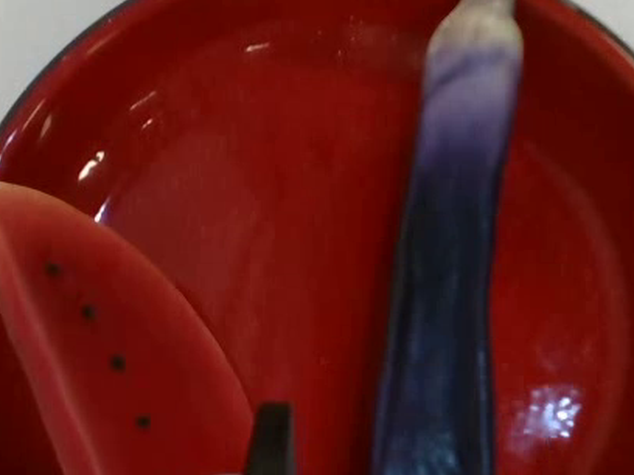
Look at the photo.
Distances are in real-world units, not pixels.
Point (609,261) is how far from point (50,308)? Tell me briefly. Roughly 6.8 inches in a straight line.
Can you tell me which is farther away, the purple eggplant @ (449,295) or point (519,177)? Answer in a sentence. Point (519,177) is deeper.
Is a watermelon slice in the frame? Yes
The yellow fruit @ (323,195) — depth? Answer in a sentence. I don't see any yellow fruit in this image.
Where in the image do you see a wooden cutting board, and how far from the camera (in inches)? I can't see the wooden cutting board here.
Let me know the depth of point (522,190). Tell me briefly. Roughly 12.3 inches from the viewpoint.
